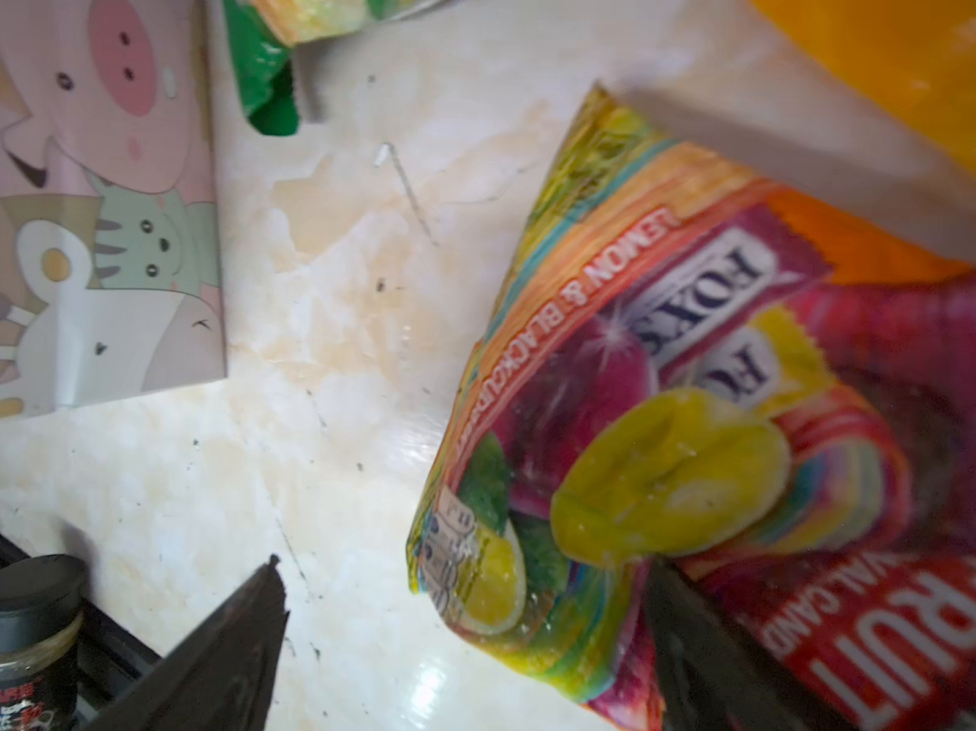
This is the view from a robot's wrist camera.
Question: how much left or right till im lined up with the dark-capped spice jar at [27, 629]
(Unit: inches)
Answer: 8.5 left

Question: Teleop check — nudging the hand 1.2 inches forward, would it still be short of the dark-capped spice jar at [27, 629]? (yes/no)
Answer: yes

